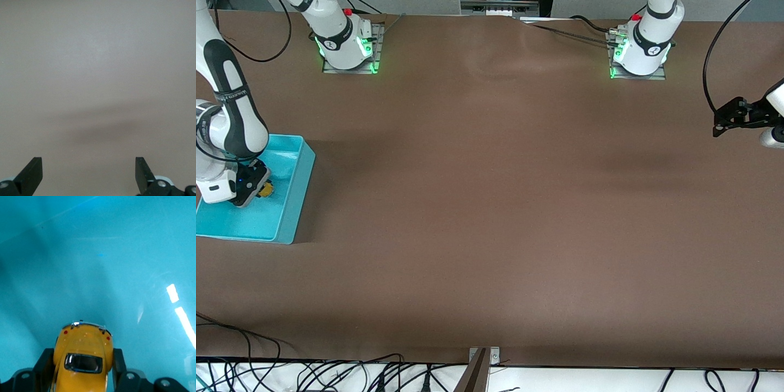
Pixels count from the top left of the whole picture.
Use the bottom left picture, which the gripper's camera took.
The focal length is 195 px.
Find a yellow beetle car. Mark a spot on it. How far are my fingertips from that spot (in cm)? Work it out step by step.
Where the fingertips would meet: at (84, 359), depth: about 16.4 cm
Yellow beetle car: at (81, 369), depth: about 13.0 cm
Forward = object depth - fingertip depth = 13.0 - 16.4 = -3.4 cm
Right of the fingertips: about 0.1 cm
Down from the fingertips: about -0.6 cm
Distance = sqrt(forward^2 + right^2 + down^2) = sqrt((-3.4)^2 + 0.1^2 + (-0.6)^2) = 3.5 cm
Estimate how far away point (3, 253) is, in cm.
16.6
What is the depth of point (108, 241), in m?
0.159
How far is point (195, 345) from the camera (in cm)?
17.6
